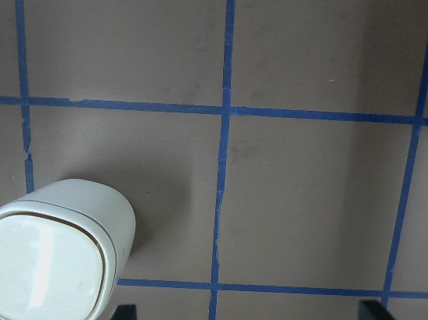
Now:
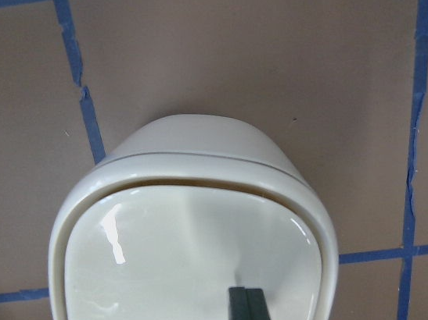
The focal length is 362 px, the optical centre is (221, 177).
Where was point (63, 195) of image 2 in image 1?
hidden
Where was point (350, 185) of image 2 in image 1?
[179, 237]
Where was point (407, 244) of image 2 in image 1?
[213, 281]
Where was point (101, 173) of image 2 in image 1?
[9, 206]
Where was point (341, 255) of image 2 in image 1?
[171, 281]
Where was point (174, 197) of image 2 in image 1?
[37, 222]
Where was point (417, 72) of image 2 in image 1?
[219, 179]
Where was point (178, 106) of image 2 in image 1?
[81, 173]
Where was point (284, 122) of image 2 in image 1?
[142, 193]
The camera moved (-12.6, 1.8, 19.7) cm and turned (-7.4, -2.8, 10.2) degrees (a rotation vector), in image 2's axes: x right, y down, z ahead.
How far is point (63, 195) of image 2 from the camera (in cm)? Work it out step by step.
Match in image 1: hidden, so can't triangulate
Depth by eye ≈ 29.1 cm
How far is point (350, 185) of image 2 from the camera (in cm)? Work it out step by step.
Match in image 1: (179, 237)
Lens distortion: small
With the camera's turn undone = (179, 237) rotated by (7.4, 2.8, -10.2) degrees = (204, 195)
Shift in x = 204 − 350 = -146 px
Pixels from centre = 204 − 221 = -17 px
Depth = (focal length × move right − pixels from centre × move ahead) ÷ shift = (362 × (-12.6) − (-17) × 19.7) ÷ (-146) = (-4561.2 − (-334.9)) ÷ (-146) = -4226.3 ÷ (-146) = 28.9 cm
